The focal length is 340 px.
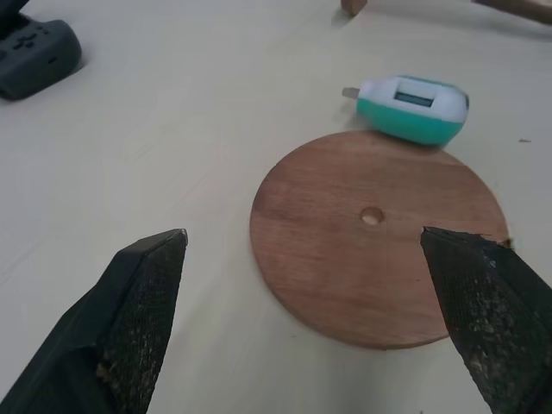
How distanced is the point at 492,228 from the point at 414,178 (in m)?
0.050

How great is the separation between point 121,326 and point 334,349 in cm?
12.7

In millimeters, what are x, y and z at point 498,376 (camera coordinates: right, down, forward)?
(45, 34, 68)

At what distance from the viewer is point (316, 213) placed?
197 millimetres

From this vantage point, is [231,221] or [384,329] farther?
[231,221]

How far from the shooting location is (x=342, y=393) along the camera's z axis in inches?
6.02

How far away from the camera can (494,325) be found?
6.8 cm

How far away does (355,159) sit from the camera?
0.717 ft

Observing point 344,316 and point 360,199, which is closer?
point 344,316

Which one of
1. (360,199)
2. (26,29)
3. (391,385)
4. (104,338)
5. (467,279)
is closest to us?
(104,338)

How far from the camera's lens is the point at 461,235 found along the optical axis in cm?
8.7

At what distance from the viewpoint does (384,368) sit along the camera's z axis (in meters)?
0.157

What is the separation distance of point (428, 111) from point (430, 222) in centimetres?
6.8

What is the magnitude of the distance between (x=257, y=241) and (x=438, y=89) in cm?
14.3

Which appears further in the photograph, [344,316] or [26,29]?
[26,29]

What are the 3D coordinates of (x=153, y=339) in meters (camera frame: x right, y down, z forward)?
(-0.027, 0.029, 0.075)

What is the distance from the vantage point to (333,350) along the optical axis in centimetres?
16.5

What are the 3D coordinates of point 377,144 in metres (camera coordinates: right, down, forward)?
(0.067, -0.042, 0.224)

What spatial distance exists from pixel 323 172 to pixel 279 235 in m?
0.053

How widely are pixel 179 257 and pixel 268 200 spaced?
11.2 cm

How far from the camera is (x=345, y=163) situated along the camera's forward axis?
0.217m

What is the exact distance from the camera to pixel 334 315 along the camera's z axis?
0.163 metres

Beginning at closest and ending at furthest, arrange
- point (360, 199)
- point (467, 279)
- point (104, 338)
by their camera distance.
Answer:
point (104, 338), point (467, 279), point (360, 199)
